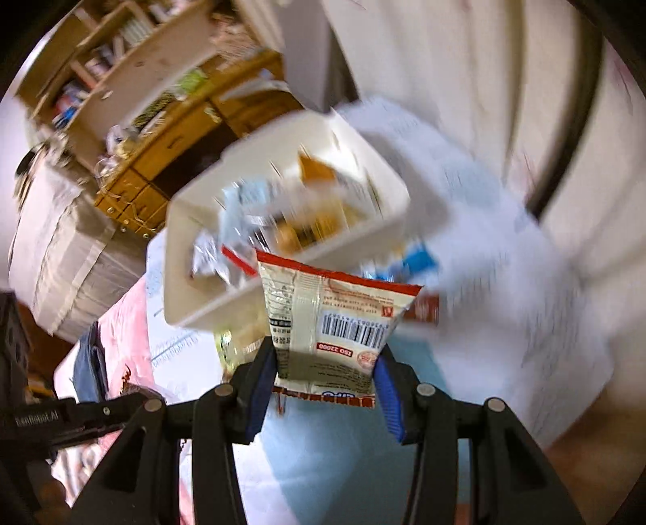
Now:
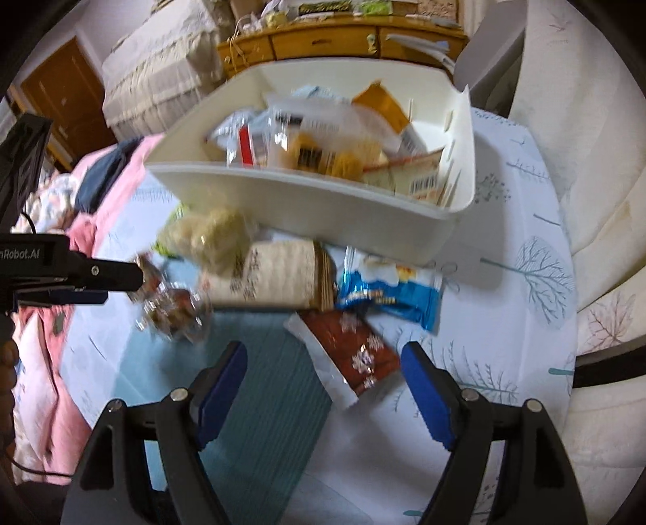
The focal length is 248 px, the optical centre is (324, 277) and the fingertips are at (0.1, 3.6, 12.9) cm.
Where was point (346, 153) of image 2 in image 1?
[324, 217]
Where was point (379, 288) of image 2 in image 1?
[397, 269]
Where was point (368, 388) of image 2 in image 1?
[436, 316]
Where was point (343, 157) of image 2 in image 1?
[324, 221]
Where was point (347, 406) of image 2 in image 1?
[437, 334]
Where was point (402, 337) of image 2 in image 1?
[428, 283]
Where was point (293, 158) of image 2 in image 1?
[293, 244]
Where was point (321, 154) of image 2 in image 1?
[311, 229]
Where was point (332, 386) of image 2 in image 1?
[420, 333]
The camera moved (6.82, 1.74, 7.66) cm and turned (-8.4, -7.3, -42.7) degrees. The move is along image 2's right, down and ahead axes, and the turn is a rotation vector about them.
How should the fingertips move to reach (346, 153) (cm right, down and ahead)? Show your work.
In image 1: (324, 217)
Lens distortion: small
Without the rotation = (324, 217) rotated by (8.4, 7.3, 42.7) degrees = (411, 208)
Shift in x = 411 − 346 = 65 px
Pixels from centre = 411 − 324 = 87 px
Depth = (focal length × move right − pixels from centre × move ahead) / shift = (248 × 6.82 − 87 × 7.66) / 65 = (1691.36 − 666.42) / 65 = 1024.94 / 65 = 15.8 cm
Right of the camera ≈ 1.6 cm
Down from the camera ≈ -8.8 cm
Offset = (right, down, depth) − fingertips = (1.6, -8.8, 15.8) − (0.1, 3.6, 12.9) = (1.5, -12.4, 2.9) cm
Is that point where the fingertips would close? no
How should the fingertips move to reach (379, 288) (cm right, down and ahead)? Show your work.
In image 1: (397, 269)
Lens distortion: small
Without the rotation = (397, 269) rotated by (8.4, 7.3, 42.7) degrees = (428, 300)
Shift in x = 428 − 379 = 49 px
Pixels from centre = 428 − 324 = 104 px
Depth = (focal length × move right − pixels from centre × move ahead) / shift = (248 × 6.82 − 104 × 7.66) / 49 = (1691.36 − 796.64) / 49 = 894.72 / 49 = 18.3 cm
Right of the camera = (x − centre x) × depth / focal length = (379 − 324) × 18.3 / 248 = 4.1 cm
Down from the camera = (y − centre y) × depth / focal length = (288 − 277) × 18.3 / 248 = 0.8 cm
Offset = (right, down, depth) − fingertips = (4.1, 0.8, 18.3) − (0.1, 3.6, 12.9) = (4.0, -2.8, 5.4) cm
Is that point where the fingertips would close? no
